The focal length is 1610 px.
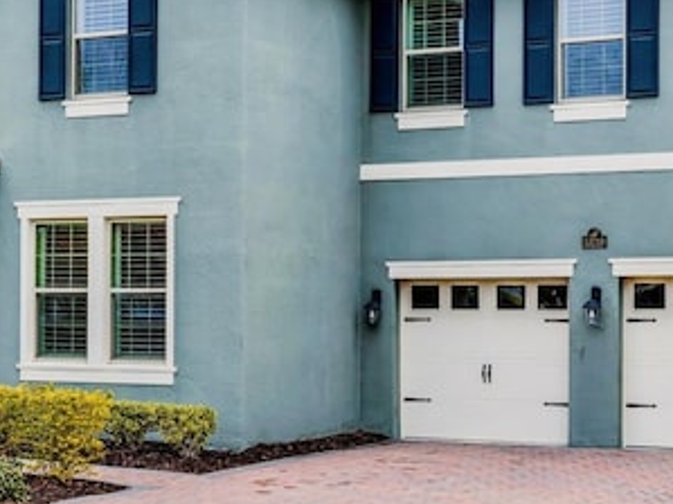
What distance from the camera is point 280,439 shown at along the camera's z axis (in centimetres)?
1974

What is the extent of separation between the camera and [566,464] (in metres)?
18.4

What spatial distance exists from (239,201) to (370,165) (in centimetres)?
307

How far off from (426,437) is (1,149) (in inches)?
265

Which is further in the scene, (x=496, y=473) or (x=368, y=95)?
(x=368, y=95)

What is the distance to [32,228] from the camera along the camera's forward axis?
20.4 meters

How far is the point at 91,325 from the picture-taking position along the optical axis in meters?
19.9

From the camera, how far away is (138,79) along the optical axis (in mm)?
19719

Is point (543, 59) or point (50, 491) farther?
point (543, 59)

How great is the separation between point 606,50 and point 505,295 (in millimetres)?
3423

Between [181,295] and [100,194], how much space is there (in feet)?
5.67

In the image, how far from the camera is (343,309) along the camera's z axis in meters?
21.2

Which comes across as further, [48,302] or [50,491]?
[48,302]

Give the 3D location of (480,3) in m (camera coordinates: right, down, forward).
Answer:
(1.87, -3.23, 20.87)

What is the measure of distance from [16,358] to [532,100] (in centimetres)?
730

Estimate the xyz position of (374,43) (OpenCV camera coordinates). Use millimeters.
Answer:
(515, -2799, 21582)

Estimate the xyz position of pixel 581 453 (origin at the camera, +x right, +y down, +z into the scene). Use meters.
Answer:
(2.97, 2.43, 19.70)

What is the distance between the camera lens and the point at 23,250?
66.8ft

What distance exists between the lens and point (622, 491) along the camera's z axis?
1592 cm

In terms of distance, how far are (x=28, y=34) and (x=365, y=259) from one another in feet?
17.5

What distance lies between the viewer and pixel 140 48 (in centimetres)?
1970
